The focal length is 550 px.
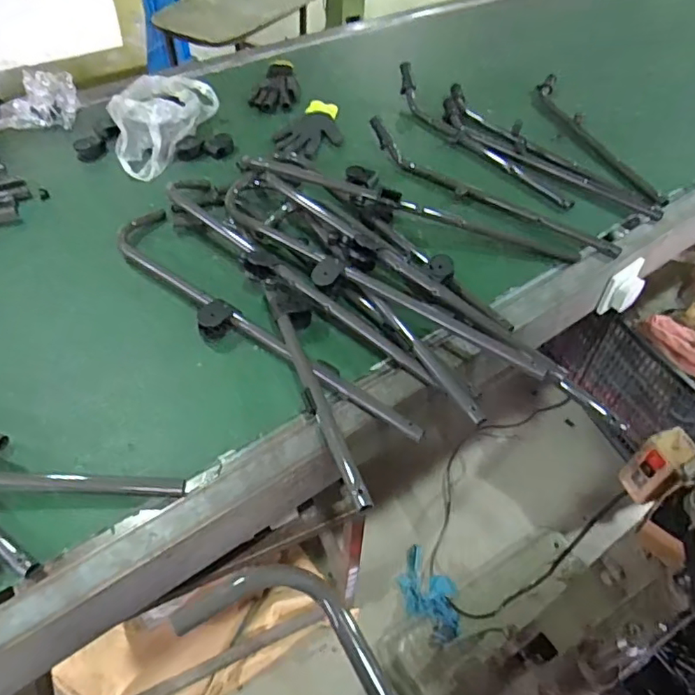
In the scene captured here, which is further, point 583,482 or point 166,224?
point 583,482

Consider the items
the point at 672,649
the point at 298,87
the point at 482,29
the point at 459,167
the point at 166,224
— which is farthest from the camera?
the point at 482,29

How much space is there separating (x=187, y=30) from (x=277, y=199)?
1.553m

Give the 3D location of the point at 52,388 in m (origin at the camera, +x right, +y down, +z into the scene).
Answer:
(-0.417, 0.058, 0.774)

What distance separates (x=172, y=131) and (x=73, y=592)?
901 mm

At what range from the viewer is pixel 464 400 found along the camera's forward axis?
2.287 ft

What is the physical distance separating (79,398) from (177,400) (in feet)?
0.461

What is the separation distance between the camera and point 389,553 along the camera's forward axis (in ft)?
4.854

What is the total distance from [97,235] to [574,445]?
147.1cm

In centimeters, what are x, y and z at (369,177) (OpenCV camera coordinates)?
(4.3, -33.1, 106.4)

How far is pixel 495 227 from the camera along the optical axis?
1002mm

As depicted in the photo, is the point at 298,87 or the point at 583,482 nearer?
the point at 298,87

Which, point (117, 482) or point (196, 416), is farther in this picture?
point (196, 416)

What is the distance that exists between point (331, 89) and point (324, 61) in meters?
0.152

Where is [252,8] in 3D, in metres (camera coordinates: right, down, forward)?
(-0.395, -1.411, 2.279)

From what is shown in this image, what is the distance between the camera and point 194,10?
2.217m

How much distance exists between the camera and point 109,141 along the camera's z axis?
1.144 meters

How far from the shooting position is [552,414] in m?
1.739

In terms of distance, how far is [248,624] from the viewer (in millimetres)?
1281

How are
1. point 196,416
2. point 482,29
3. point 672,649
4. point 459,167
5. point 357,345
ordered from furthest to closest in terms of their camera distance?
1. point 482,29
2. point 459,167
3. point 357,345
4. point 196,416
5. point 672,649

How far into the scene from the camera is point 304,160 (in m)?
1.112

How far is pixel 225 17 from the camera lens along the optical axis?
2.240 m

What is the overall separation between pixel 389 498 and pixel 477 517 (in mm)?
248
